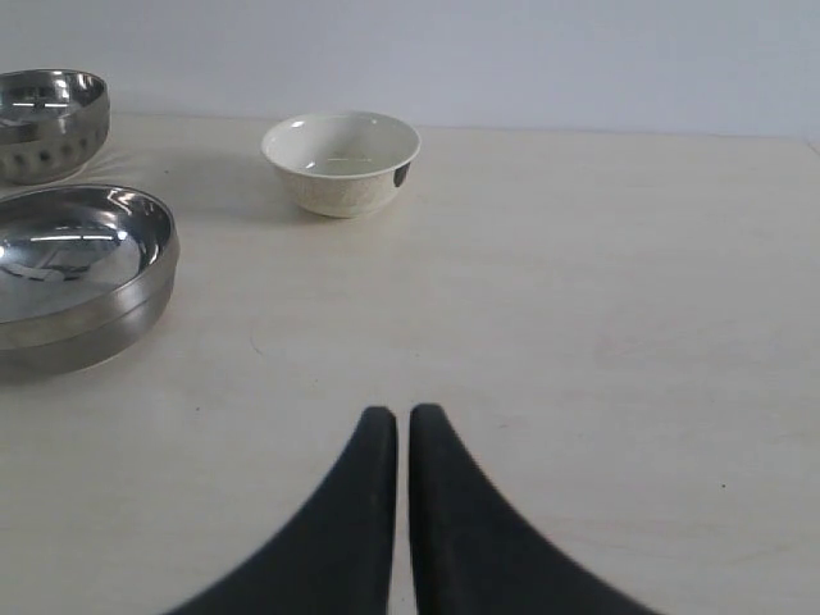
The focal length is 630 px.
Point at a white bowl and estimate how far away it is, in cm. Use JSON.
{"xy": [340, 162], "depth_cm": 56.0}
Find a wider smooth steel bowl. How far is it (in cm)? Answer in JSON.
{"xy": [72, 272], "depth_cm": 40.6}
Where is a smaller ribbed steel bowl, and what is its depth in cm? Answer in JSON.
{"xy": [48, 122], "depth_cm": 50.6}
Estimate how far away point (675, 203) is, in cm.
53.9
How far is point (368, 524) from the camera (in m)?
0.076
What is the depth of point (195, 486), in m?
0.299
